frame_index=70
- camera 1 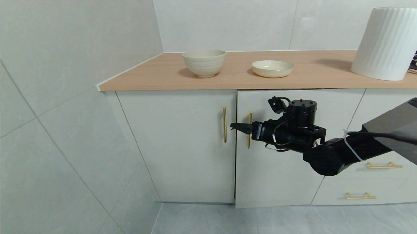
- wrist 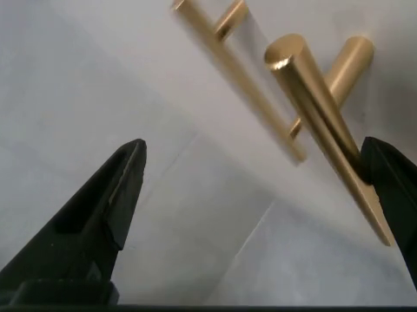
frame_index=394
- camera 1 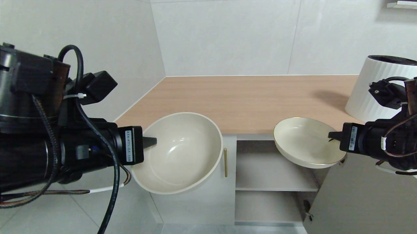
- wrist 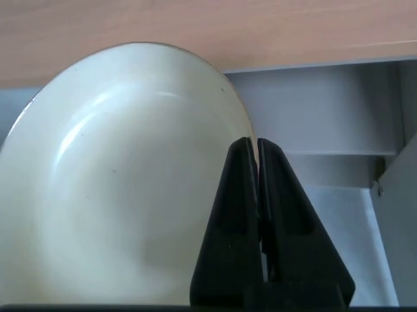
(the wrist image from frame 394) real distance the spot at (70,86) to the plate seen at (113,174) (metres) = 0.052
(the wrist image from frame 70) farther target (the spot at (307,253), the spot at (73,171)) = spot at (307,253)
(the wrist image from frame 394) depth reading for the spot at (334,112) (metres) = 0.577
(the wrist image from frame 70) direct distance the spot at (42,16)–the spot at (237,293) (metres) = 0.794
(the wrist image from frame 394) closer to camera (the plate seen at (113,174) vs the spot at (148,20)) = plate seen at (113,174)
